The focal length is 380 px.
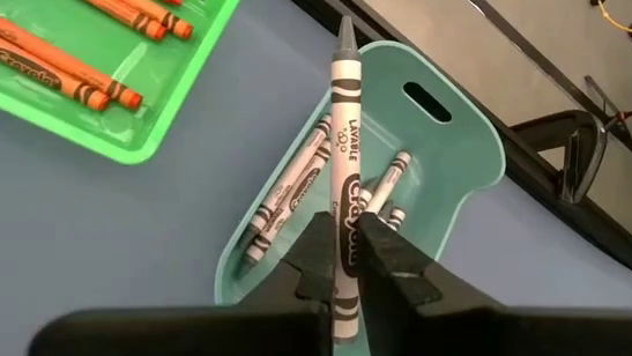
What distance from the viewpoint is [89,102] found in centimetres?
16.9

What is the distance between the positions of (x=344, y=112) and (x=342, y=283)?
45 mm

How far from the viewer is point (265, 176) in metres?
0.208

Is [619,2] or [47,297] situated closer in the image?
[47,297]

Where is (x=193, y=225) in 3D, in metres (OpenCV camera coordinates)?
(-0.062, 0.024, 0.189)

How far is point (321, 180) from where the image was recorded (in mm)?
218

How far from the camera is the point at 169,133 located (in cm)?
19.1

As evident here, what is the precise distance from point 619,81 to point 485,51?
883mm

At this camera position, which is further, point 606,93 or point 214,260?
point 606,93

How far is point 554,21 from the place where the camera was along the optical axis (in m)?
1.685

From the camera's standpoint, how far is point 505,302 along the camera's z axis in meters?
0.262

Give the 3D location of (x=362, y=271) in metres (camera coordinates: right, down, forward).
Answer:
(0.012, 0.024, 0.097)

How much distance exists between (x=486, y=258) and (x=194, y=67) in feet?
0.741

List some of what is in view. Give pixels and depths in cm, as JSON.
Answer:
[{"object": "teal basket", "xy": [453, 154], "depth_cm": 21.9}, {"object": "white crayon", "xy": [343, 149], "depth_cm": 10.0}]

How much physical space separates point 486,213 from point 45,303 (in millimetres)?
264

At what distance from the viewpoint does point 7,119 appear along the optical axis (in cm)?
16.4

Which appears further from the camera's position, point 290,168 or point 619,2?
point 619,2

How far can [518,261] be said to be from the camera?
273mm
